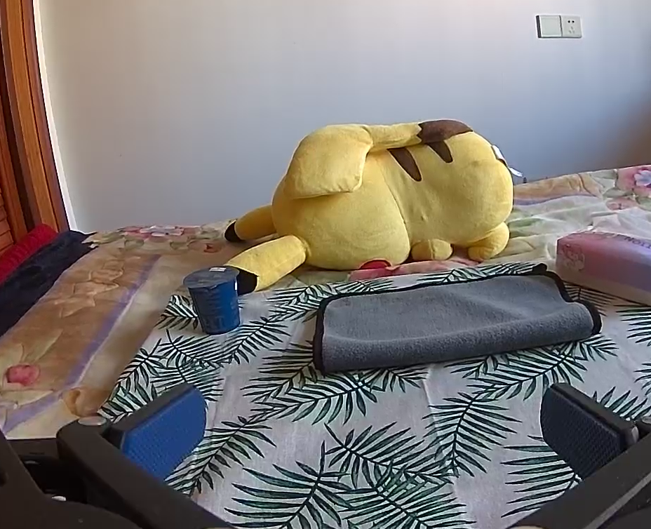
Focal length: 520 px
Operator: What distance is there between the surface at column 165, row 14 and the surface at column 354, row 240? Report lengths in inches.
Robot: Just about 53.8 in.
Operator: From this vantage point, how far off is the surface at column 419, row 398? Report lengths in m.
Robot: I'd estimate 0.442 m.
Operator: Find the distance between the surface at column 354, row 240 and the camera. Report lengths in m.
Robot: Roughly 0.772 m.
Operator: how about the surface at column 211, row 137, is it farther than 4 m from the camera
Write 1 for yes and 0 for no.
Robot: 0
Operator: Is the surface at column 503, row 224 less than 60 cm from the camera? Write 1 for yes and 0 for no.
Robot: 0
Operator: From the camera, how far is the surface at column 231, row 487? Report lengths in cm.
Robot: Approximately 35.4 cm.
